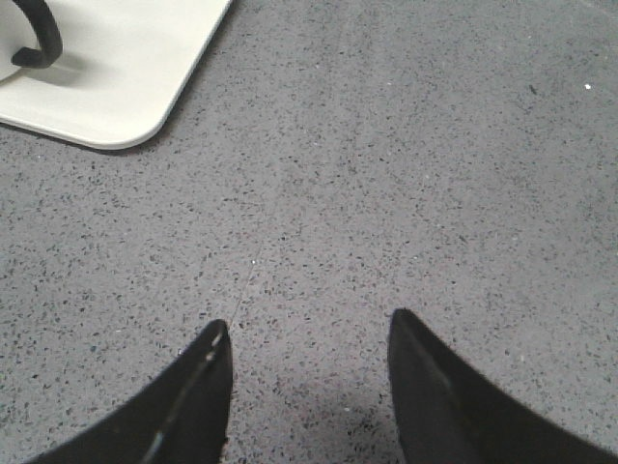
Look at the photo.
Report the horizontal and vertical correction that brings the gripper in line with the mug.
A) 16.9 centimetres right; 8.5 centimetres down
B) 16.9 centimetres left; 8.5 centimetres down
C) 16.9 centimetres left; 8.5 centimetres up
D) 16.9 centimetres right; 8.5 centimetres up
C)
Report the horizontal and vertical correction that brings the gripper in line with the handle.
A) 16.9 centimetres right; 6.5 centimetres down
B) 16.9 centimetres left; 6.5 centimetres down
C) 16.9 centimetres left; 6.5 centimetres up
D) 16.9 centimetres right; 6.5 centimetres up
C)
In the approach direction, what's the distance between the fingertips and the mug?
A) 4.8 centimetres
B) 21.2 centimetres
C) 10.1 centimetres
B)
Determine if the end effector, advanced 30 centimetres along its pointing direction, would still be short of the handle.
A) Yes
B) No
B)
